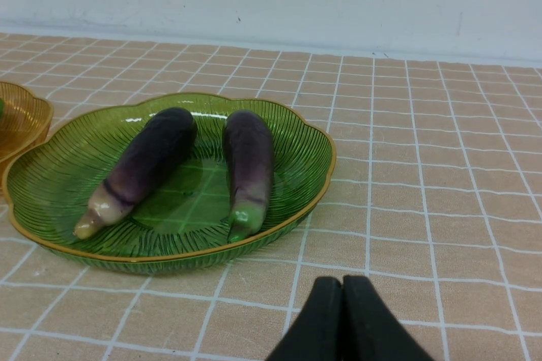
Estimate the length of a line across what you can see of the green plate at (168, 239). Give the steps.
True size ≈ 23.8 cm
Opposite edges: (10, 217), (335, 149)
Apparent size = √((335 - 10)² + (217 - 149)²) = 332 px
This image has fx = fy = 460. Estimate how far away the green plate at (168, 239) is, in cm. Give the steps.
Distance from the camera = focal length · true size / apparent size = 460 · 23.8 / 332 = 33.0 cm
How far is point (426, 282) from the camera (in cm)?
32.2
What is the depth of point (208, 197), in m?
0.393
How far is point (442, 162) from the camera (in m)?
0.463
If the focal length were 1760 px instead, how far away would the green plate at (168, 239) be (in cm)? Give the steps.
Distance from the camera = focal length · true size / apparent size = 1760 · 23.8 / 332 = 126.2 cm
